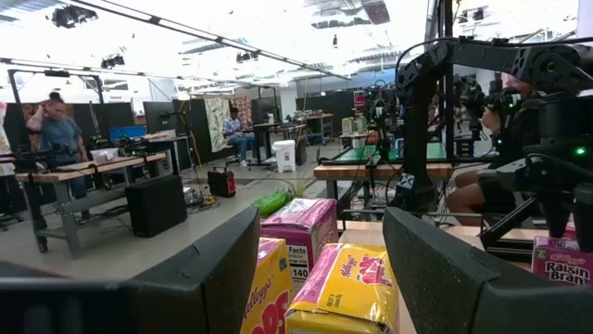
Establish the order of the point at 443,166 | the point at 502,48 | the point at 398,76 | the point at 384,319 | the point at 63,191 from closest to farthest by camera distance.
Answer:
the point at 384,319 → the point at 502,48 → the point at 398,76 → the point at 443,166 → the point at 63,191

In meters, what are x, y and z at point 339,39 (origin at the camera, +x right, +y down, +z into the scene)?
(0.736, -2.327, 5.357)

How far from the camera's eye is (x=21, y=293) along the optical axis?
0.035 m

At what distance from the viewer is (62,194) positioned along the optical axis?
3.105m

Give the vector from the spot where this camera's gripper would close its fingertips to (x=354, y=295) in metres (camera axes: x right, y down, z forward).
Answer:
(0.013, 0.034, 0.016)

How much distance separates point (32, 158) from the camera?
3241mm

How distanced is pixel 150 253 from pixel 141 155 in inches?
50.15

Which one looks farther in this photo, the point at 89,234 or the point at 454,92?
the point at 89,234

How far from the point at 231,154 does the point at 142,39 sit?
2.563 metres

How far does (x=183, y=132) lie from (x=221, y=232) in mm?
5506

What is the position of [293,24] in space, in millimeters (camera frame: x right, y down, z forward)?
(-92, -2551, 5268)

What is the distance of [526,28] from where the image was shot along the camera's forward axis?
465.5 centimetres

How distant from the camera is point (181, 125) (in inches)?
202.38

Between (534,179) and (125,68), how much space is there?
5.974 metres

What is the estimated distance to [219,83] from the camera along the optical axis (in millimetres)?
5718

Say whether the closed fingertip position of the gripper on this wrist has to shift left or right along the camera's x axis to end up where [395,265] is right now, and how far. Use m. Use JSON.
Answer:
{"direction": "right", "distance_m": 0.021}

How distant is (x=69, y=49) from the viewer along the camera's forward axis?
4.551 m

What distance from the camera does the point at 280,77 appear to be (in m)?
5.687

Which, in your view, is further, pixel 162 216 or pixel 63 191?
pixel 162 216

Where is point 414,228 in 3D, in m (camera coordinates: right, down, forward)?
(0.033, 0.017, 0.086)

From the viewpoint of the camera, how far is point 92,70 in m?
4.831

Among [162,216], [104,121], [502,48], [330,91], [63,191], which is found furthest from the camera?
[330,91]

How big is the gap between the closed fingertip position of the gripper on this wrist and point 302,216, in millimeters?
144

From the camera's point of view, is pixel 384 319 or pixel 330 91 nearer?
pixel 384 319

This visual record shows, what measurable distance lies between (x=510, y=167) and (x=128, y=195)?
3.860 meters

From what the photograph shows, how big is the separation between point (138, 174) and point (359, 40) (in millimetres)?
4209

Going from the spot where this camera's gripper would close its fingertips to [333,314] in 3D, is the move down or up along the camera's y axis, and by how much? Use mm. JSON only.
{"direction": "down", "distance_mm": 38}
